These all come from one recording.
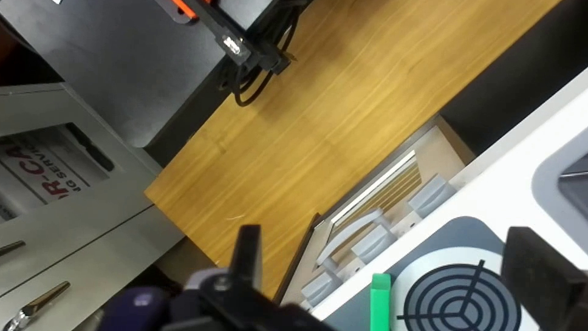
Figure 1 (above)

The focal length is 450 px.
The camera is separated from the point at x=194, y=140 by 93.4 cm.
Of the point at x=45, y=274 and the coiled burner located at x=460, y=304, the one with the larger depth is the point at x=45, y=274.
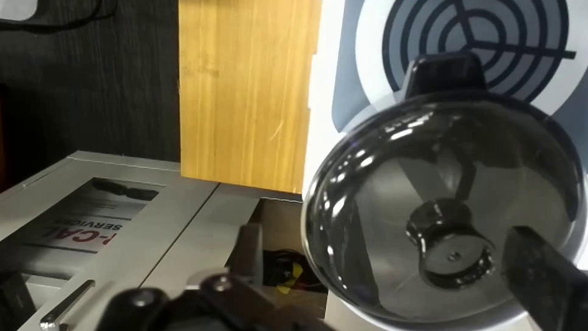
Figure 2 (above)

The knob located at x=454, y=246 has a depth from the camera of 16.5 cm.
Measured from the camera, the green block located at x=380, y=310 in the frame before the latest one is 34.0 cm away.
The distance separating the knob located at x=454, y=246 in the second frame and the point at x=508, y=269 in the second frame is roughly 2.0 cm.
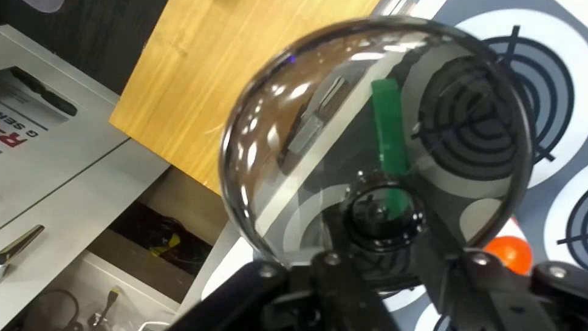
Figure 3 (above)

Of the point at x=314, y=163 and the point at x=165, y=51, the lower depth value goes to the point at x=314, y=163.
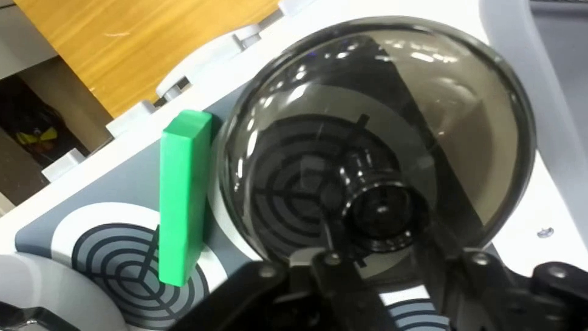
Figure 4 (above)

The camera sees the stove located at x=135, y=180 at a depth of 24.0 cm.
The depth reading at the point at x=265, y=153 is 16.3 cm.
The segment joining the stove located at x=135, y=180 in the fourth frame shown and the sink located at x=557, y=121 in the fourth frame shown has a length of 20.4 cm.
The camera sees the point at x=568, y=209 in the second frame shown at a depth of 18.1 cm.
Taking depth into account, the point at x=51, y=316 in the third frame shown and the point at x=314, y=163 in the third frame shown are 91.0 cm apart.
